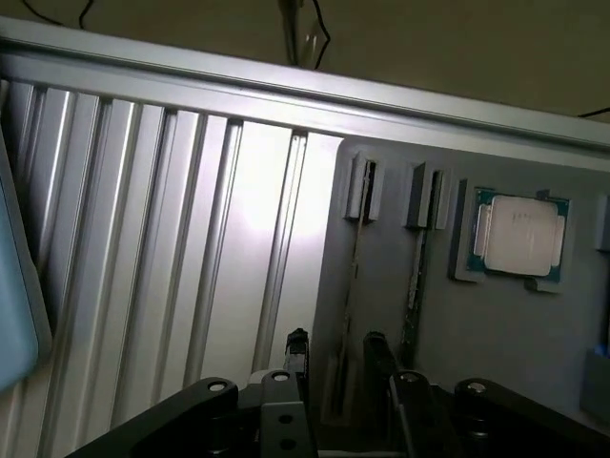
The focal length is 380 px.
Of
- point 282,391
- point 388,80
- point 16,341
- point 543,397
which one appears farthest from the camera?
point 388,80

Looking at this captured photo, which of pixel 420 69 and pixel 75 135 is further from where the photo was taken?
pixel 420 69

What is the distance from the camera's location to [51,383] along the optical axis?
221mm

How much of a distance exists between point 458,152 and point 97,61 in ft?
0.74

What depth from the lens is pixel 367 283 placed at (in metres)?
0.22

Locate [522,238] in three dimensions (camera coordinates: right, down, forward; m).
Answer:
(0.121, 0.003, 0.205)

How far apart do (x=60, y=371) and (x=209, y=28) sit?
1.11 m

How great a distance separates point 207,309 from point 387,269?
0.360ft

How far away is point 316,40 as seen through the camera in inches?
41.83

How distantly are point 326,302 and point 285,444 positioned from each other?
0.14 m

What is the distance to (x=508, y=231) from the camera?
20.5 centimetres

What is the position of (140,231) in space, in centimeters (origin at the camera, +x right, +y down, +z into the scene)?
(-9.8, -0.1, 22.3)

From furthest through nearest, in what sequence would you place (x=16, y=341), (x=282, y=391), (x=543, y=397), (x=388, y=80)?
(x=388, y=80) → (x=543, y=397) → (x=16, y=341) → (x=282, y=391)

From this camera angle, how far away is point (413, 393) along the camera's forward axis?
9.9 cm

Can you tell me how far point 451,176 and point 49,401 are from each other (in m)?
0.26

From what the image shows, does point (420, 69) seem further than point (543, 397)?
Yes

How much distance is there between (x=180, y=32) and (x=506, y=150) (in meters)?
1.12

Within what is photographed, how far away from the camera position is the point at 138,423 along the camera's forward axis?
0.274 feet

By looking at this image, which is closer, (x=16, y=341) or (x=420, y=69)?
(x=16, y=341)

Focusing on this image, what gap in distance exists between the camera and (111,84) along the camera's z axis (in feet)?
0.73

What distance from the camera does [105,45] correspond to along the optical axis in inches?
8.72

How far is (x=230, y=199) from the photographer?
0.741ft

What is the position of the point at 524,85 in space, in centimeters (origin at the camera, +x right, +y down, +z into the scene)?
(63.8, -42.8, 107.5)
